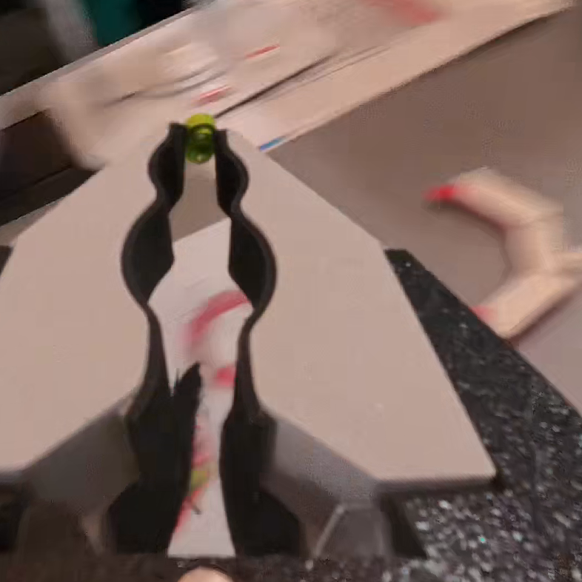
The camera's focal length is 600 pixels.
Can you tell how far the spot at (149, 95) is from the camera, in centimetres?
46.3 cm
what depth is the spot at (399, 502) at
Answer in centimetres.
6.9 cm
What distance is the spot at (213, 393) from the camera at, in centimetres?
29.9 cm
